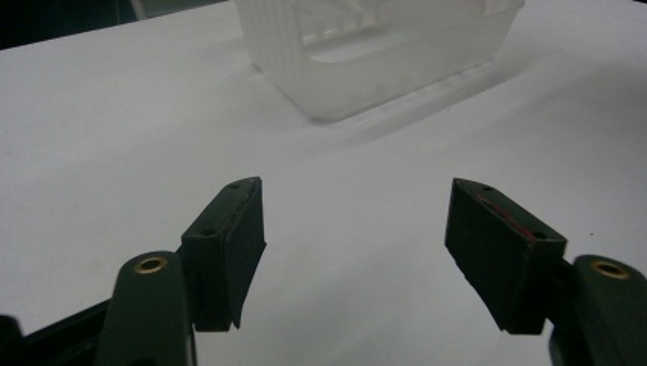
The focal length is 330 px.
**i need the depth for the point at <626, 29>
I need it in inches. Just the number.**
15.2

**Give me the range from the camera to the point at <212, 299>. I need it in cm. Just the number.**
7.2

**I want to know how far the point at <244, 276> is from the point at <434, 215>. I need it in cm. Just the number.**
14.2

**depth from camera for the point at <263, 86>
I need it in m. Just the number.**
0.286

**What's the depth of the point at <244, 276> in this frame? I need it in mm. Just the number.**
83

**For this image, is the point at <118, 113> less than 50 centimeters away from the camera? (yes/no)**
Yes.

